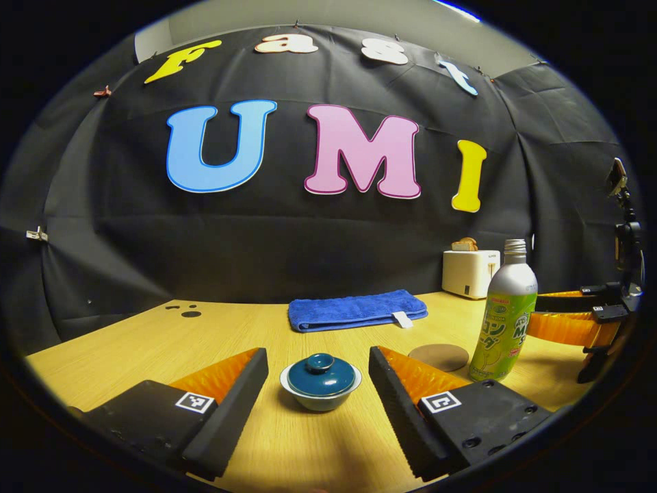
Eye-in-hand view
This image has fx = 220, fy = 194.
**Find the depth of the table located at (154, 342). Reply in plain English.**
Along the camera's viewing axis, the table located at (154, 342) is 25.4 cm out.

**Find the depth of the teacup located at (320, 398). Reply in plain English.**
Along the camera's viewing axis, the teacup located at (320, 398) is 14.0 cm out.

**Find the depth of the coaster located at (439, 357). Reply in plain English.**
Along the camera's viewing axis, the coaster located at (439, 357) is 24.7 cm out.

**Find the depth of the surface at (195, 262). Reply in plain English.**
Along the camera's viewing axis, the surface at (195, 262) is 52.4 cm out.

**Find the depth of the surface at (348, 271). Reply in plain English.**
Along the camera's viewing axis, the surface at (348, 271) is 60.0 cm out.

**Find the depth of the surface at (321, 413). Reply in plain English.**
Along the camera's viewing axis, the surface at (321, 413) is 15.3 cm out.

